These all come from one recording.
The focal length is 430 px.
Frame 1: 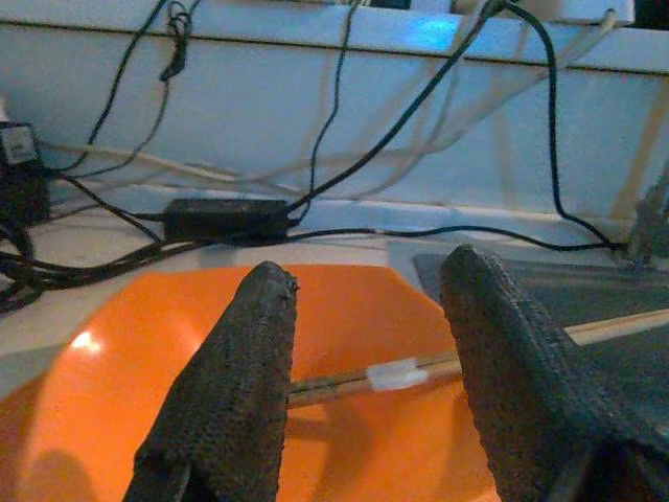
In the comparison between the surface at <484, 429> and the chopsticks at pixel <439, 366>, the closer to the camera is the surface at <484, 429>.
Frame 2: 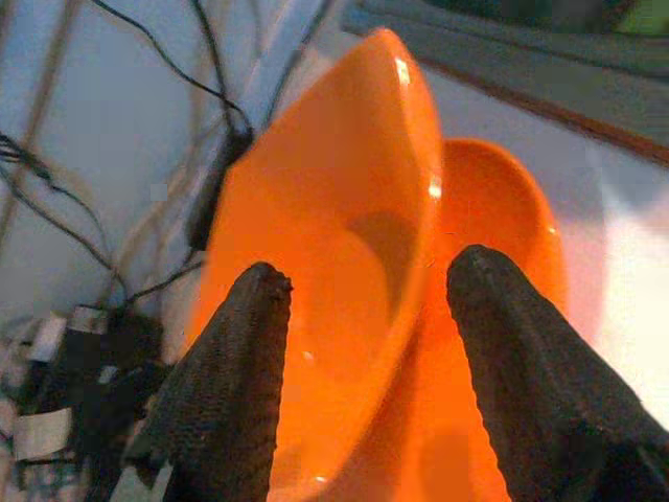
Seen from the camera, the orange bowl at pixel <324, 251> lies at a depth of 0.238 m.
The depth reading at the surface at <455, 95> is 0.228 m.
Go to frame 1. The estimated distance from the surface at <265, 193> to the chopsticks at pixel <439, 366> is 0.342 m.
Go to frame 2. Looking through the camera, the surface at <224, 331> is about 0.075 m away.
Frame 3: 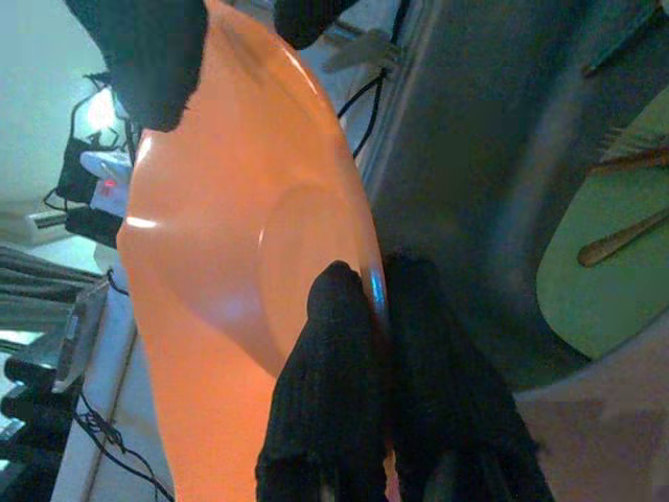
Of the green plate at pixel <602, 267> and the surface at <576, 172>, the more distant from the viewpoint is the surface at <576, 172>.
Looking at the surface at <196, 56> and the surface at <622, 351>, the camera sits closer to the surface at <196, 56>.
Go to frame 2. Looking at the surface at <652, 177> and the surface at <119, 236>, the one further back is the surface at <119, 236>.
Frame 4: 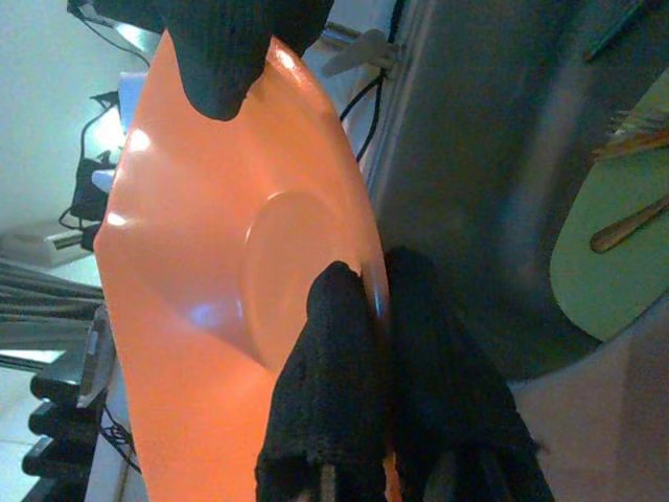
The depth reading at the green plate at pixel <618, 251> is 0.341 m.
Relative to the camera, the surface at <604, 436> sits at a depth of 0.117 m.
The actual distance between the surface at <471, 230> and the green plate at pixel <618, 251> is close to 0.130 m.
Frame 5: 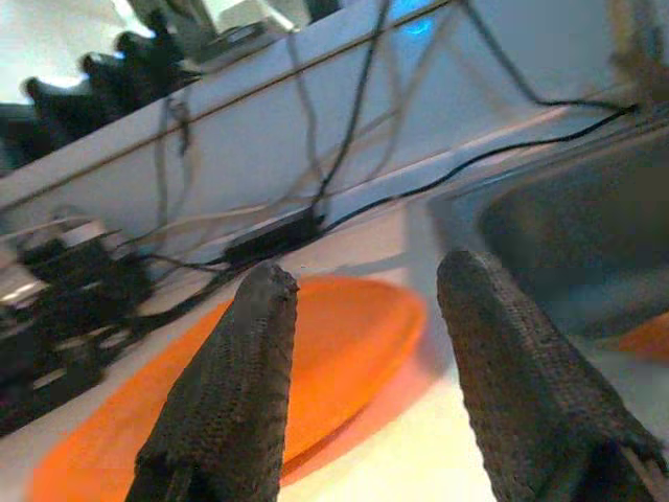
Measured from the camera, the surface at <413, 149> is 0.544 m away.
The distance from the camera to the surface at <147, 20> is 0.567 m.
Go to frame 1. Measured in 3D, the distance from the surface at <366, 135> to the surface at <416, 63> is 0.088 m.
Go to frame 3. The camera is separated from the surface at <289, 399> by 0.062 m.
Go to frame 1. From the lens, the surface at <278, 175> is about 0.478 m away.
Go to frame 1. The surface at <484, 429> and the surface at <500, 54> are 0.433 m apart.
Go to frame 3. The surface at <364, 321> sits 0.074 m from the camera.
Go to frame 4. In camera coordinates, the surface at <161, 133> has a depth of 0.207 m.
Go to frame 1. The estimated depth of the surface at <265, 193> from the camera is 0.486 m.
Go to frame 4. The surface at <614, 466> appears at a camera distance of 0.112 m.
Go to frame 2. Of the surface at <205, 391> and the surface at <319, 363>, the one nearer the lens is the surface at <205, 391>.
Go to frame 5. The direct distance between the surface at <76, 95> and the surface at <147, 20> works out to 0.160 m.
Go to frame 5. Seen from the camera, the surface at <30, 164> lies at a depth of 0.594 m.
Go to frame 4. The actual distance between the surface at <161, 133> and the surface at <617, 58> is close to 0.420 m.
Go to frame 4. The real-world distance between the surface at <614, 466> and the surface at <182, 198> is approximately 0.211 m.
